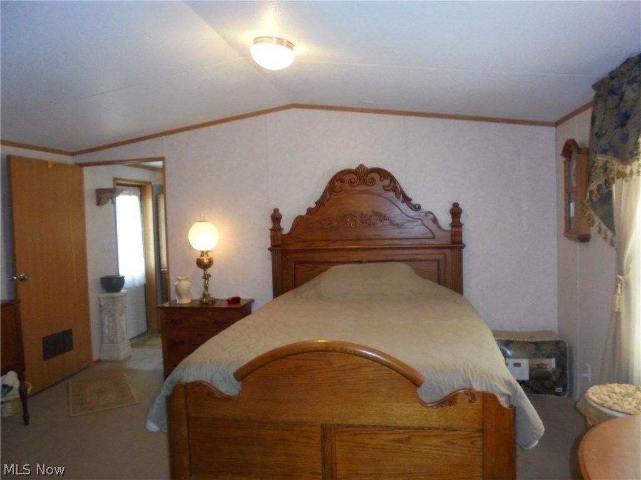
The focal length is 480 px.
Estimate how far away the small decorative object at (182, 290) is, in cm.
434.7
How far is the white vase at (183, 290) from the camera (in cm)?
434.7
